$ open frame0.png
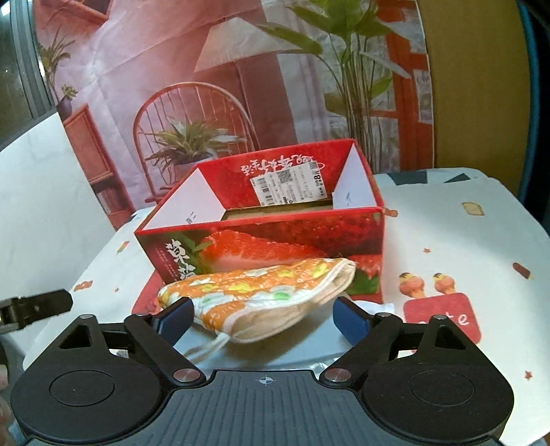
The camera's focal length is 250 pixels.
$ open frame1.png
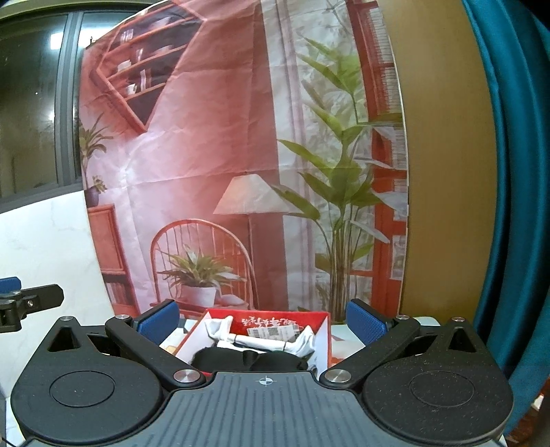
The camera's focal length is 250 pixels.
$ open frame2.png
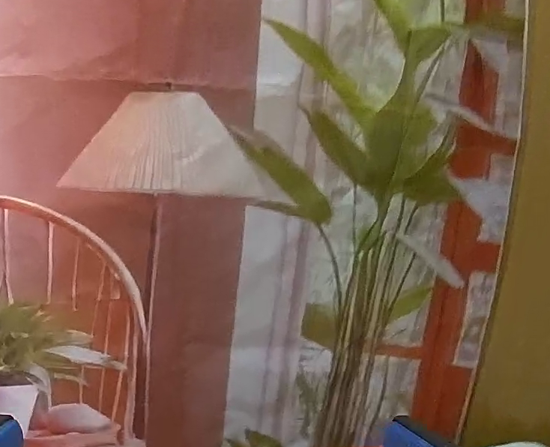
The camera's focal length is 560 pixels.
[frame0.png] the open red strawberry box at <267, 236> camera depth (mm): 274
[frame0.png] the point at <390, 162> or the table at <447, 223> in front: table at <447, 223>
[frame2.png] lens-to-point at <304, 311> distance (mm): 709
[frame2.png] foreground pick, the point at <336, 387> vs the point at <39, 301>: point at <39, 301>
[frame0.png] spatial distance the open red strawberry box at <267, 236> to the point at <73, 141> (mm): 1006
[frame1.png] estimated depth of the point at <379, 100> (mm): 631
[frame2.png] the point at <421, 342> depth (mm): 756
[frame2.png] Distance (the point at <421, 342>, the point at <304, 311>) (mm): 182
